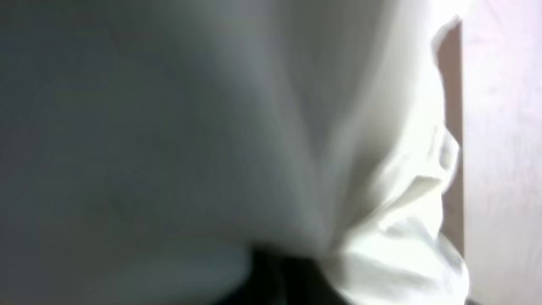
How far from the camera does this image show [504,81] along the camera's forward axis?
396mm

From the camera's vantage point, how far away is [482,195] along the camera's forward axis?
1.921 feet

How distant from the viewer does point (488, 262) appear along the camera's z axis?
750mm

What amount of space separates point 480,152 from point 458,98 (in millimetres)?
129

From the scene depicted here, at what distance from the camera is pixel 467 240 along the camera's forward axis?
28.95 inches

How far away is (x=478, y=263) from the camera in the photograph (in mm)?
782

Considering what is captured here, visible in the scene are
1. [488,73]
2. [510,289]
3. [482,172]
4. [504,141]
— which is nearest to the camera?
[488,73]

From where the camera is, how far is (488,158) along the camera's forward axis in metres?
0.51

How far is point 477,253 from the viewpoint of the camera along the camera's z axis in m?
0.75

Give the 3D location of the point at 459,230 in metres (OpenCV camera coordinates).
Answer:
(0.496, 0.205, 0.725)

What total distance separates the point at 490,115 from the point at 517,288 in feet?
2.05

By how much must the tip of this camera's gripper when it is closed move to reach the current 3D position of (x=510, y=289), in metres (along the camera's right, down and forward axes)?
(0.680, 0.356, 0.685)

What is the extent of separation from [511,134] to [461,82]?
0.405 feet

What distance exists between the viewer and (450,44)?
40.3cm

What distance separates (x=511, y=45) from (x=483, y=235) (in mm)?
519

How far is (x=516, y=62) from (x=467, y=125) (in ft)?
0.47

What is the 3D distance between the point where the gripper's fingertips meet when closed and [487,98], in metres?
0.49

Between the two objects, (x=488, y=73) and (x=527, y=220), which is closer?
(x=488, y=73)

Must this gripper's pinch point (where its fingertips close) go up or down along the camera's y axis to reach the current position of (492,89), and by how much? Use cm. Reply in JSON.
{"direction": "up", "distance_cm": 13.0}

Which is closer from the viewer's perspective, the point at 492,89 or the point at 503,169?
the point at 492,89

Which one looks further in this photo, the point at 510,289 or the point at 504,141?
the point at 510,289

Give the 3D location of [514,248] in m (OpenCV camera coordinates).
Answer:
(0.573, 0.227, 0.646)

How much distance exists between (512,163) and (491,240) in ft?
0.96

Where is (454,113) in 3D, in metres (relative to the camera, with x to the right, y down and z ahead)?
(0.321, -0.071, 0.483)

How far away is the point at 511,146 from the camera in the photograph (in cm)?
46.4

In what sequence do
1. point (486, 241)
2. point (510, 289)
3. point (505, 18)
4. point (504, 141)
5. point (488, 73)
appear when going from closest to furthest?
point (505, 18)
point (488, 73)
point (504, 141)
point (486, 241)
point (510, 289)
